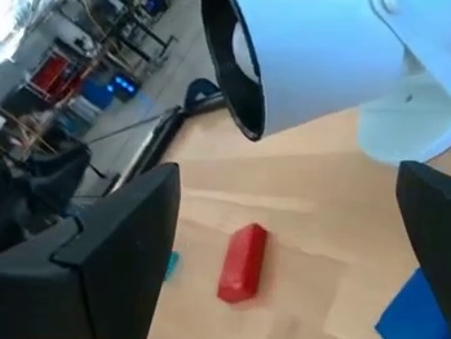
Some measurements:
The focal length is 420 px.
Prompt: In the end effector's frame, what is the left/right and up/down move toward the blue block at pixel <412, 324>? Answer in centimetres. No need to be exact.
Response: right 7 cm; down 12 cm

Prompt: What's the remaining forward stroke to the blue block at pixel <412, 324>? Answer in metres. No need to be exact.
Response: 0.06 m

